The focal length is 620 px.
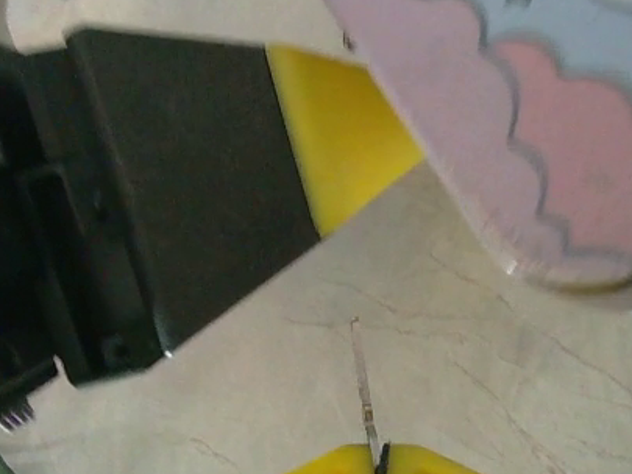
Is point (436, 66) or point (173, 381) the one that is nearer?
point (436, 66)

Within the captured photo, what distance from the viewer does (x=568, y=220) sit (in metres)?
0.075

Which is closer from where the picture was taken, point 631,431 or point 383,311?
point 631,431

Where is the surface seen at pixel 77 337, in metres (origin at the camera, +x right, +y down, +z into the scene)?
(-0.044, 0.019, 0.117)

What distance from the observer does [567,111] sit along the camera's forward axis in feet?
0.241

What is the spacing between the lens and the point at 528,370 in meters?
0.159

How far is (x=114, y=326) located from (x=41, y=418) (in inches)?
11.96

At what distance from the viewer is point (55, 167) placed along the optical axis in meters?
0.115

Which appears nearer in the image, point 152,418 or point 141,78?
point 141,78

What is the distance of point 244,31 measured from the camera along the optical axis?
0.916 feet

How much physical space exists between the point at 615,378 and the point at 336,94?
0.097 metres

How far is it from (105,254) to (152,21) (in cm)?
26.3

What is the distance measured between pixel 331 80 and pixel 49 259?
0.200 feet

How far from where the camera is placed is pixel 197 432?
10.40 inches

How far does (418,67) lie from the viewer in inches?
3.42

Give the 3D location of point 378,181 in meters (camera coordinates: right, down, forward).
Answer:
(0.012, -0.011, 0.117)

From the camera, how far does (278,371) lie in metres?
0.232

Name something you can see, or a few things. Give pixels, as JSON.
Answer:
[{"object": "key", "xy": [364, 381]}]
